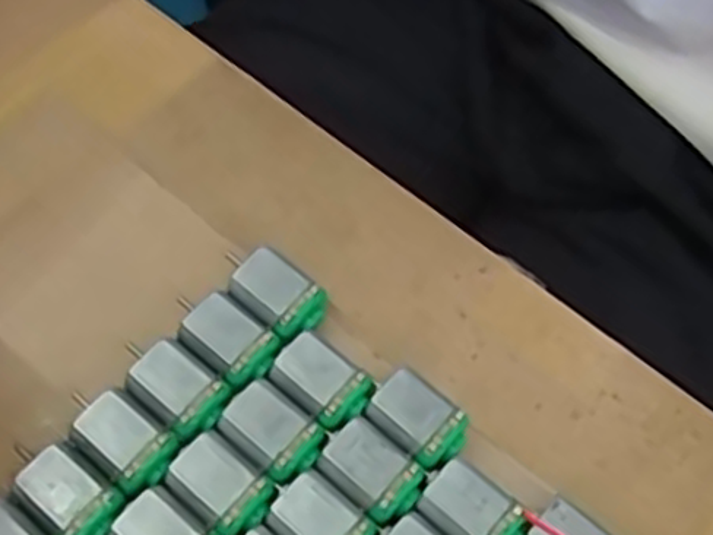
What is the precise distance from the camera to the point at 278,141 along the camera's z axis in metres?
0.309

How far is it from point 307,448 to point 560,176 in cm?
22.5

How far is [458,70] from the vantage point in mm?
446

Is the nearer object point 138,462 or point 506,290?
point 138,462

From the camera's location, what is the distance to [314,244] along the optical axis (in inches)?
11.47

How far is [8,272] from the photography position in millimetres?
281

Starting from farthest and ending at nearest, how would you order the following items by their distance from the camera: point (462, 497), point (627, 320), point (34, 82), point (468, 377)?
point (627, 320) > point (34, 82) > point (468, 377) > point (462, 497)

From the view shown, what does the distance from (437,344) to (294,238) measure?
0.180 feet

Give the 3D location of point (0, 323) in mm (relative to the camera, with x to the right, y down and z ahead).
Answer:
(-102, 16, 274)

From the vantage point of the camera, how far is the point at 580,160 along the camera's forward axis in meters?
0.425

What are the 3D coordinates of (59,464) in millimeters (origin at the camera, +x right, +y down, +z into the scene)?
(-76, 50, 244)

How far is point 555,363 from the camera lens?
281mm

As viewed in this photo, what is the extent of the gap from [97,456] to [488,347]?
0.377 feet

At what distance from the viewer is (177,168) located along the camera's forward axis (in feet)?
0.996

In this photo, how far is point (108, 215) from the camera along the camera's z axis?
29.3 cm

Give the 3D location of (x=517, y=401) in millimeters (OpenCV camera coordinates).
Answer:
(47, 39, 274)

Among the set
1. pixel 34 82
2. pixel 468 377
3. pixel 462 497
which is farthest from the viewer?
pixel 34 82

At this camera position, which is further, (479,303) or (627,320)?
(627,320)

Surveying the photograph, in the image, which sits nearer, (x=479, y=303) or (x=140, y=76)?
(x=479, y=303)

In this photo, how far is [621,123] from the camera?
1.288 feet

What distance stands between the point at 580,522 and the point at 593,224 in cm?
19.8

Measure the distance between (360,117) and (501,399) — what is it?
20.5 centimetres

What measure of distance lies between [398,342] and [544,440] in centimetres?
5.1
